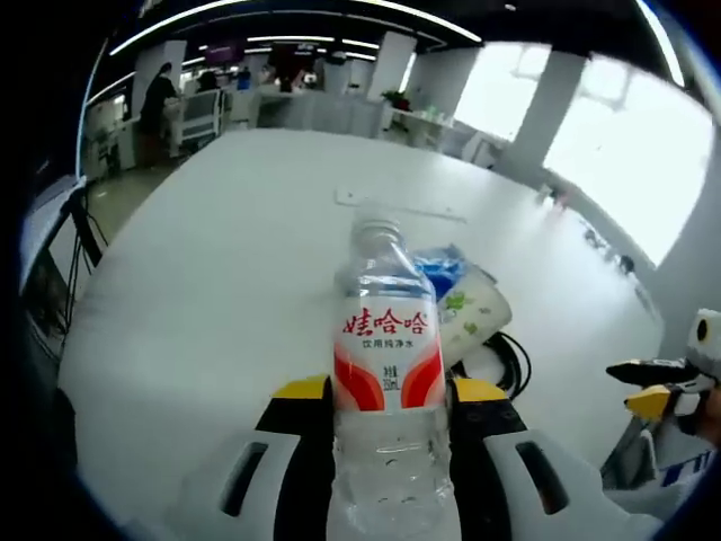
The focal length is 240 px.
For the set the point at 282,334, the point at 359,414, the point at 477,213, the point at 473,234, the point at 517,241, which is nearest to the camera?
the point at 359,414

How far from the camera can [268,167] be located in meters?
0.483

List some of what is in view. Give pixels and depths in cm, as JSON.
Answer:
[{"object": "red-and-white label", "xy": [386, 372], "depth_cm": 8.5}]

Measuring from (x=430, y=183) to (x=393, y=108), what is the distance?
2868 millimetres

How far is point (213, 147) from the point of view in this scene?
1.787 ft

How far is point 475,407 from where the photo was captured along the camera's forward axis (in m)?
0.077

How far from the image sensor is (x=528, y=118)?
6.870 ft

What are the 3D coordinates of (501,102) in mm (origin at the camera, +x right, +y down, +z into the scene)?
(1695, -2512, 2441)

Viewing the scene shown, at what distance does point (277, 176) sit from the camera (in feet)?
1.496

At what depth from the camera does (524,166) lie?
2323 mm

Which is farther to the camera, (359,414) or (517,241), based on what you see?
(517,241)

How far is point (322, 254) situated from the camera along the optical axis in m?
0.319

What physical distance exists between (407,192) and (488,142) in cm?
266.8

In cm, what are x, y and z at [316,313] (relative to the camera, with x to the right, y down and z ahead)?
(-7.4, 4.0, 25.0)

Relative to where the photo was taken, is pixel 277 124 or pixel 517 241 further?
pixel 277 124

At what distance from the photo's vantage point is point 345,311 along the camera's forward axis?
0.097 m

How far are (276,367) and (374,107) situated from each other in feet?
4.301

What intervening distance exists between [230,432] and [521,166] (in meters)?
3.236
